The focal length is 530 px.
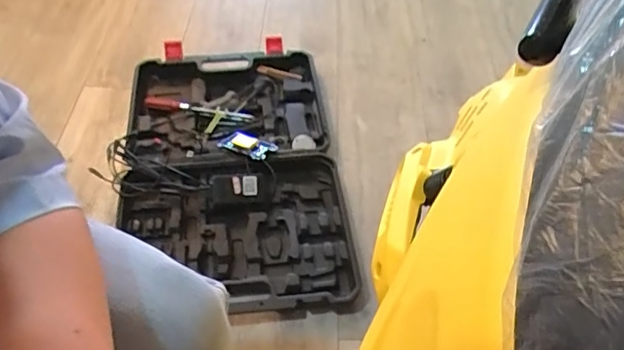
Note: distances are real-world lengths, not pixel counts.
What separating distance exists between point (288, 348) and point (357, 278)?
0.525 ft

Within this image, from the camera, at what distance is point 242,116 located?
1.107 meters

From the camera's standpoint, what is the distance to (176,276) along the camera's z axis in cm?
36.6

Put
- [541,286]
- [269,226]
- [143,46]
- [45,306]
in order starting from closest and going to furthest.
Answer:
1. [541,286]
2. [45,306]
3. [269,226]
4. [143,46]

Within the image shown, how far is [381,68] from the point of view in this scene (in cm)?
115.9

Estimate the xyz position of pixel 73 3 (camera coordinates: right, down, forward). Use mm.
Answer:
(-625, -450, 1396)

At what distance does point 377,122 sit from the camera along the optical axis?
113.1cm

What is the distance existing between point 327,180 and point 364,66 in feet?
1.006

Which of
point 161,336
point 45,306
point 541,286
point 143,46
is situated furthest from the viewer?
point 143,46

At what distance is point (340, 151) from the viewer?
1056 millimetres

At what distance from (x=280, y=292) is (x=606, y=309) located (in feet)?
2.329

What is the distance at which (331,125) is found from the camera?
1100 millimetres

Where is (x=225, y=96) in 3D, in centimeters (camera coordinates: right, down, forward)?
(-18.7, -16.8, 114.7)

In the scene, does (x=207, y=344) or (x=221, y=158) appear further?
(x=221, y=158)

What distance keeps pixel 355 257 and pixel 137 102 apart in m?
0.581

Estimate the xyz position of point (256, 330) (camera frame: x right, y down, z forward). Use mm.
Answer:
(-90, 251, 860)

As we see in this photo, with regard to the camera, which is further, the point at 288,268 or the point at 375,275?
the point at 288,268

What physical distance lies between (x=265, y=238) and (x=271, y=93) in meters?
0.344

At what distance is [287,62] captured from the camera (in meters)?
1.190

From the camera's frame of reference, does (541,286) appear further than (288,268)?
No

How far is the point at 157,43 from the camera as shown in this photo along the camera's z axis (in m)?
1.266

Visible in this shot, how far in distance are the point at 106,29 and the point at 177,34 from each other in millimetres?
189

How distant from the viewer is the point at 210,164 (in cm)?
101.9
